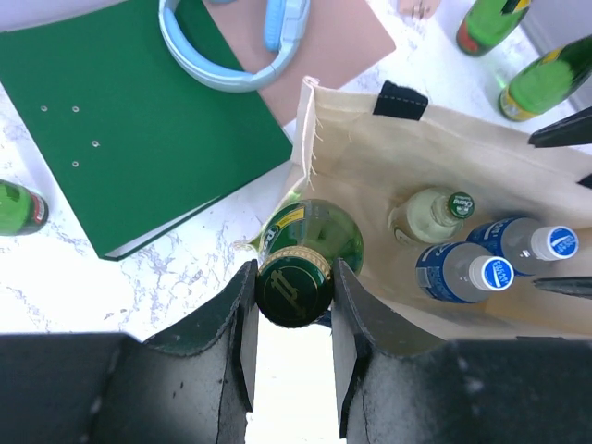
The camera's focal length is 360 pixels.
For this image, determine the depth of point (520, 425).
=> 3.0 cm
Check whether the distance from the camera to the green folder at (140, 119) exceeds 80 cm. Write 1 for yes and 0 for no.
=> 0
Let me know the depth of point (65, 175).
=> 43.5 cm
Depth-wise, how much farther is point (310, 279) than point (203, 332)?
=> 4.5 cm
